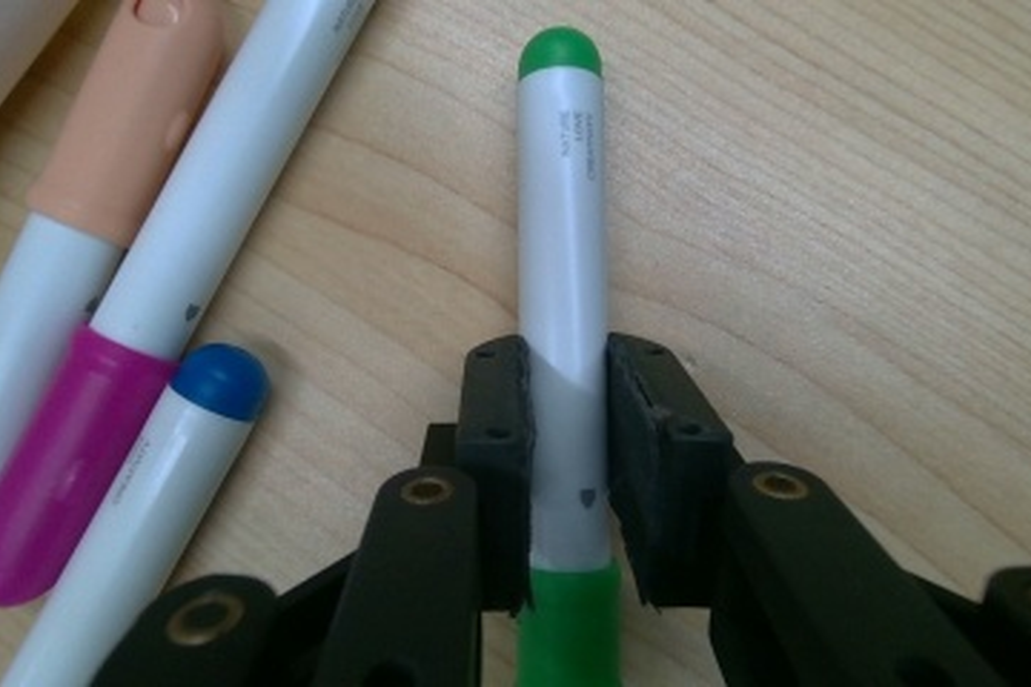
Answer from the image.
**Question:** Would the blue cap @ [219, 379] have to move leftward in the picture to reach its centre?
**Answer:** No

**Question:** Suppose the blue cap @ [219, 379] gets flicked horizontally so it leaves the picture as soon as possible. Does it go right or left?
**Answer:** Left

